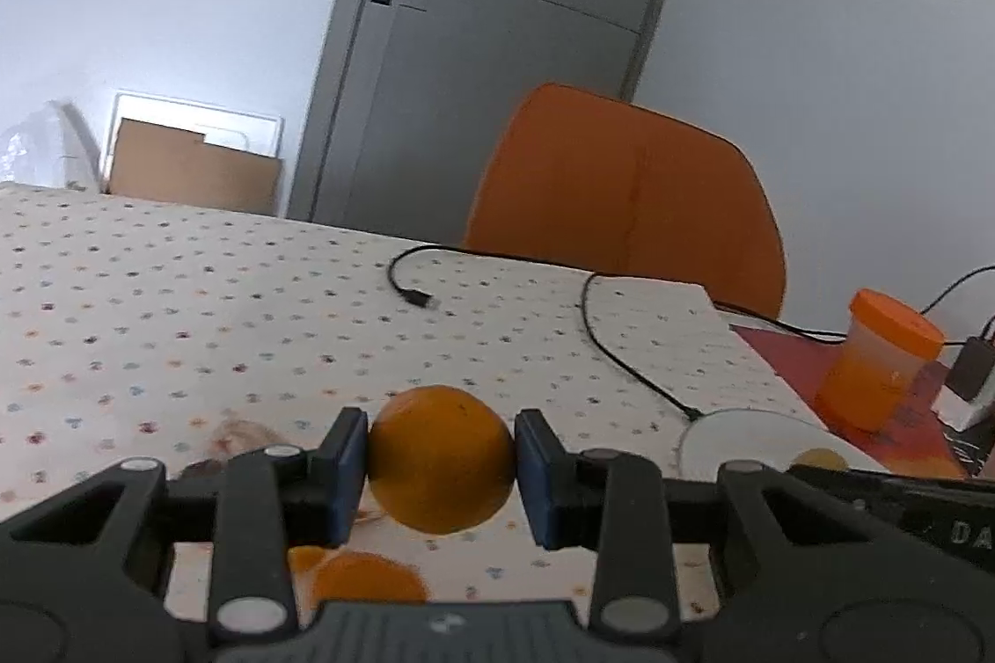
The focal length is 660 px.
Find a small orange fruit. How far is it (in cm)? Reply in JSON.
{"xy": [439, 449], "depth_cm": 12.9}
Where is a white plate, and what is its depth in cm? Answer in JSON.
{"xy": [732, 433], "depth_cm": 37.3}
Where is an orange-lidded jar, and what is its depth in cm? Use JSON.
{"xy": [888, 342], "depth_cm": 47.2}
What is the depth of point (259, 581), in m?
0.066
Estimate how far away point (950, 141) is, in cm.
82.1
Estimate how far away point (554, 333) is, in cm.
50.0
